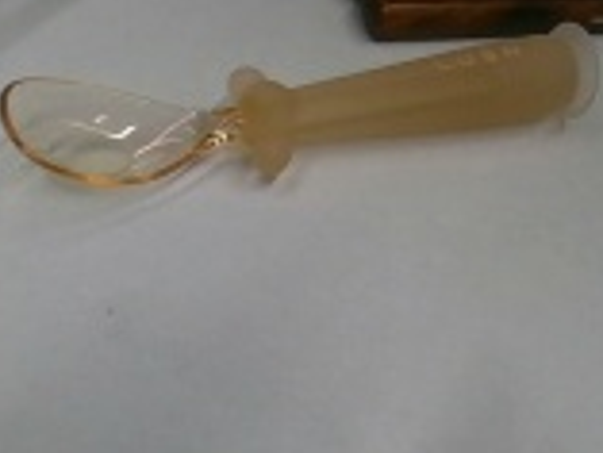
Question: How far back from the lens is pixel <512, 247> (inches)? Format: JSON
Answer: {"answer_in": 7.0}

Question: How distant is pixel <424, 21> from the amber plastic spoon at <305, 113> (inches)? Format: JSON
Answer: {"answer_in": 2.1}

Question: Could you estimate how far pixel <263, 259> is from the camera (inches)? Format: JSON
Answer: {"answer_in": 6.5}

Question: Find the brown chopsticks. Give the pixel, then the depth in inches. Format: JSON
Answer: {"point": null, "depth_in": null}

